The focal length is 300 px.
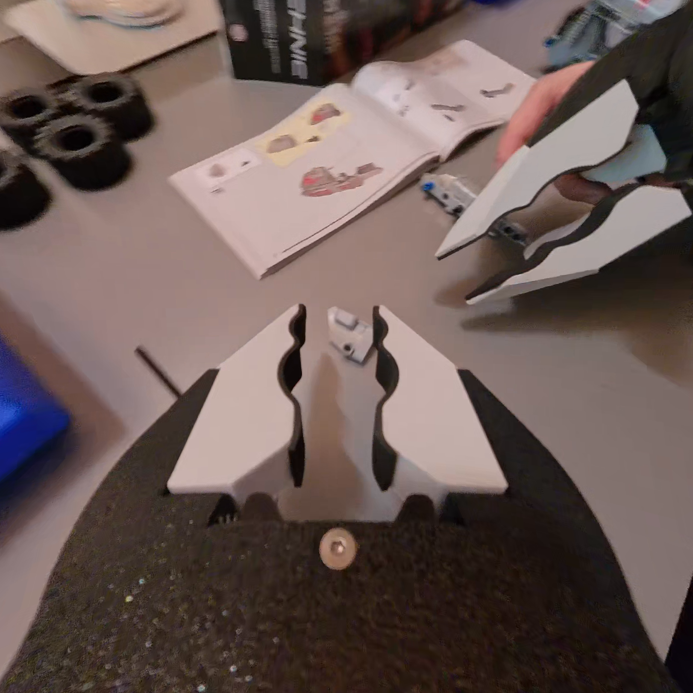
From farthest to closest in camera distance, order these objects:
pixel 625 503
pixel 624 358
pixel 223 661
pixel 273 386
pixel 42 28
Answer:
pixel 42 28, pixel 624 358, pixel 625 503, pixel 273 386, pixel 223 661

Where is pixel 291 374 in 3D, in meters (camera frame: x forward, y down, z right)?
(0.103, 0.009, -0.019)

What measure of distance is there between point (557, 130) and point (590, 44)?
0.294m

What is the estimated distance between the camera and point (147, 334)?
0.629 ft

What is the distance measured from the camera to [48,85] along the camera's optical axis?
0.274m

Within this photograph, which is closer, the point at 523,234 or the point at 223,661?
the point at 223,661

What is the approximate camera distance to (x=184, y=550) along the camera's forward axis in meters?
0.050

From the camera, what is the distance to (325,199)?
243mm

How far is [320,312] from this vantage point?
0.208m

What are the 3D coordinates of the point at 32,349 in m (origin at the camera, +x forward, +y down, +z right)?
(0.182, 0.002, -0.193)

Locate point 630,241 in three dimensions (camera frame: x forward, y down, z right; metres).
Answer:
(0.152, -0.053, 0.140)

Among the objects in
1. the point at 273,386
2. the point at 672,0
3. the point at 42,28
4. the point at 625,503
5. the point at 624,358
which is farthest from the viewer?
the point at 42,28

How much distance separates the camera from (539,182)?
5.92 inches

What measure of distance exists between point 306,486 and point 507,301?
186 millimetres

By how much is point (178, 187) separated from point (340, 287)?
15.8 centimetres

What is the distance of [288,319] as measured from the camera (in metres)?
0.120

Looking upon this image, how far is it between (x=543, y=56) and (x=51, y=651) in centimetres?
56.8

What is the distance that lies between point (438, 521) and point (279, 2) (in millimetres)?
382

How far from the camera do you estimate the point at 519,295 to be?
225mm

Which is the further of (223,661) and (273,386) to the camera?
(273,386)

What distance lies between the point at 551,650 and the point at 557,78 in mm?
235

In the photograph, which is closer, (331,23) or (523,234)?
(523,234)

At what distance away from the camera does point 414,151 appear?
10.03 inches
